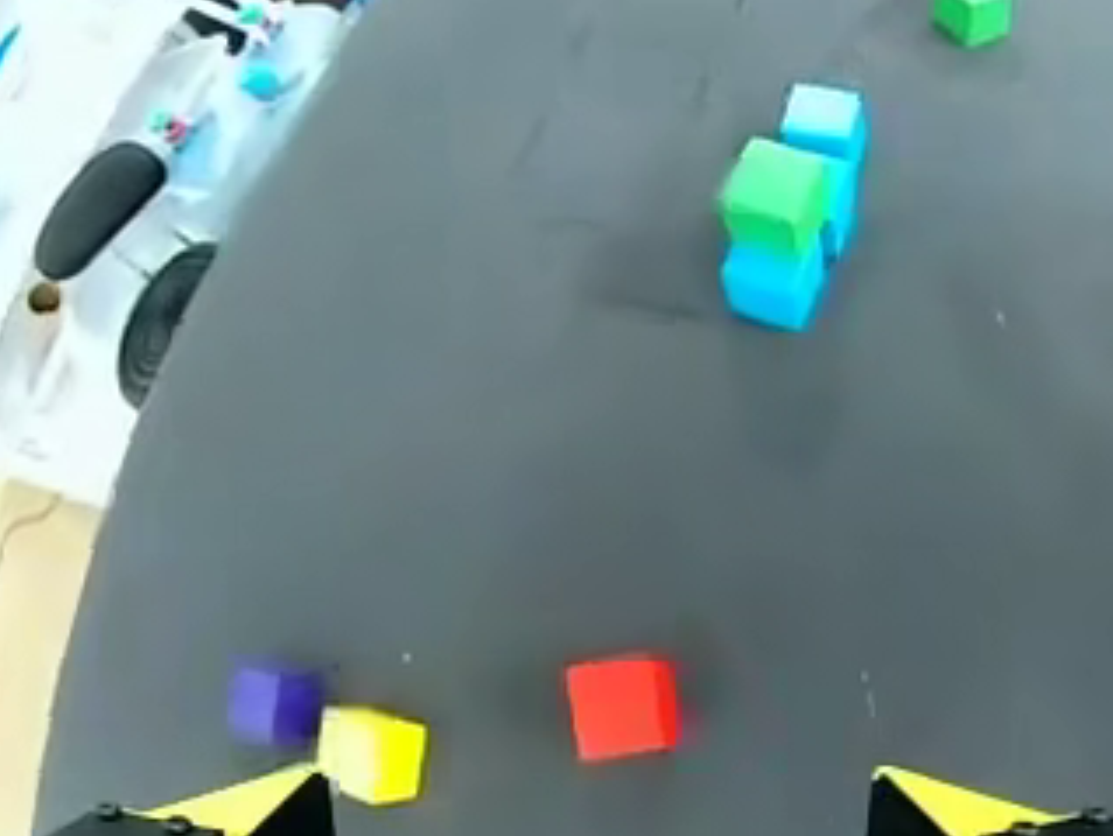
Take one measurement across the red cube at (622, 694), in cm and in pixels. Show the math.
Actual size ≈ 3.2 cm
Endpoints: (617, 660), (632, 753)
Size in pixels = √((632 − 617)² + (753 − 660)²) = 94 px
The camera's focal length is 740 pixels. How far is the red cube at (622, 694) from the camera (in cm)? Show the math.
Depth = focal length × actual size ÷ size in pixels = 740 × 3.2 ÷ 94 = 25.2 cm
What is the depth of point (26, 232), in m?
1.001
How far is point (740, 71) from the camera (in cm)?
31.9
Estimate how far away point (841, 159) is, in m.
0.266
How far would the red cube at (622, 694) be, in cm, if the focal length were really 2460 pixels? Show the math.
Depth = focal length × actual size ÷ size in pixels = 2460 × 3.2 ÷ 94 = 83.7 cm
